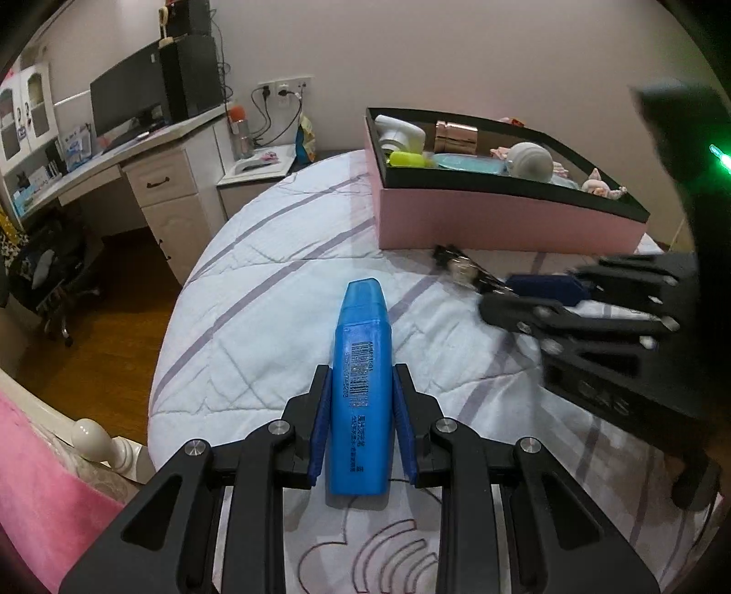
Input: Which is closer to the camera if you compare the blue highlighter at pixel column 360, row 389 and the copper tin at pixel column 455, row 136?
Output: The blue highlighter.
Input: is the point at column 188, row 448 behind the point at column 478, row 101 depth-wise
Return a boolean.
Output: False
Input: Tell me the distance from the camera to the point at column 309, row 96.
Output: Approximately 40.0 inches.
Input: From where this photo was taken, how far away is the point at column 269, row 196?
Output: Approximately 9.6 inches.
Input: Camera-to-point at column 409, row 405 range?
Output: Approximately 3.6 inches.
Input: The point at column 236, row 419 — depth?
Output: Approximately 4.2 inches.
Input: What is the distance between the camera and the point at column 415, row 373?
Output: Approximately 4.9 inches.
